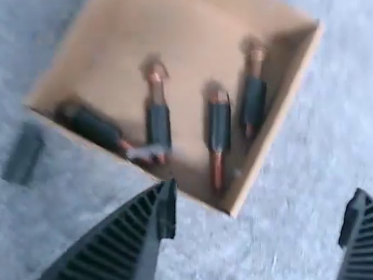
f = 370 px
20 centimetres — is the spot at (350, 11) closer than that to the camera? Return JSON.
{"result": false}
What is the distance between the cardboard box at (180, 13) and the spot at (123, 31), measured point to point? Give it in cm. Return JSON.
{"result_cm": 5.0}
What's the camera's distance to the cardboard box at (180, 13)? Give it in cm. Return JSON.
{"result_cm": 30.4}
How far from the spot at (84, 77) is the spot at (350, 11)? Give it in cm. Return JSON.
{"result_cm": 23.4}
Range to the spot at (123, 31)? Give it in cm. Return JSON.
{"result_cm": 29.9}
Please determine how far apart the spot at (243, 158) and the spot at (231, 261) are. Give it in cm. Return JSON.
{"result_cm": 7.7}
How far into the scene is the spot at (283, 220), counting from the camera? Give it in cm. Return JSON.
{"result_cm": 28.3}
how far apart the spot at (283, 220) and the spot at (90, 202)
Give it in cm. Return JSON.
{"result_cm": 14.7}
